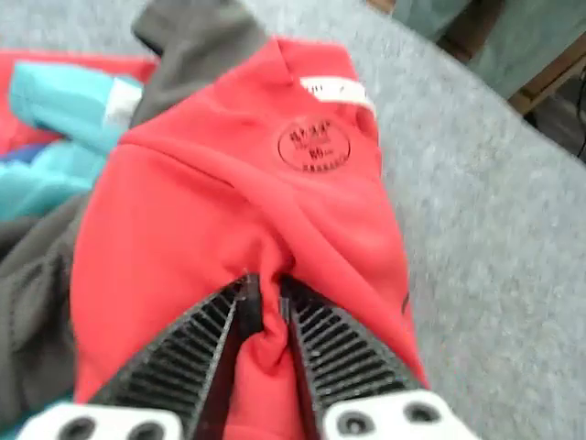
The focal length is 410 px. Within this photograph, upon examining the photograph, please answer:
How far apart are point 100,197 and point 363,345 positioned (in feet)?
0.338

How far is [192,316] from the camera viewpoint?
109 mm

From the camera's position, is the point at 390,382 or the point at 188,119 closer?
the point at 390,382

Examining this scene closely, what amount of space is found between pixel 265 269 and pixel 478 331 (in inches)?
6.29

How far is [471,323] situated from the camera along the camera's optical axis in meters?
0.235

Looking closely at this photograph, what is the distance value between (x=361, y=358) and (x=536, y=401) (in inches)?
7.21

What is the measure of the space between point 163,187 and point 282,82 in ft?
0.270

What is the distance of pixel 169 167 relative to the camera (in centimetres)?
14.6

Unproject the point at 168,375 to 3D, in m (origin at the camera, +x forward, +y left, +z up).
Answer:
(0.090, 0.027, -0.033)

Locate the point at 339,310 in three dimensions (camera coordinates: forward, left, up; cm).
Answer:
(11.0, -1.3, -2.3)

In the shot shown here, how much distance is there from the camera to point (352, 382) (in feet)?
0.283

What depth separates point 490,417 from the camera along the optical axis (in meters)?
0.215

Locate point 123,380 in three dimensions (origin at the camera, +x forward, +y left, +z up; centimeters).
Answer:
(8.5, 3.4, -3.2)

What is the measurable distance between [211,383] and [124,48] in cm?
27.2

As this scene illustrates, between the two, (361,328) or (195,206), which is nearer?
(361,328)

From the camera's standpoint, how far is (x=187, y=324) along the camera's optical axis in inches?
4.14

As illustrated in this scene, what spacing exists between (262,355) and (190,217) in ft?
0.179

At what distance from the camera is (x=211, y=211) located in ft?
0.473

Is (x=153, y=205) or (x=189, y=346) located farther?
(x=153, y=205)

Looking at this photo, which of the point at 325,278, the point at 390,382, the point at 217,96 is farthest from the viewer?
the point at 217,96

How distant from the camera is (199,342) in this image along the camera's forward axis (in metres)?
0.100

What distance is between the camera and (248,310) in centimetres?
12.0

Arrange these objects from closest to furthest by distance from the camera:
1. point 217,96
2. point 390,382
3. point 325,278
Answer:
point 390,382, point 325,278, point 217,96
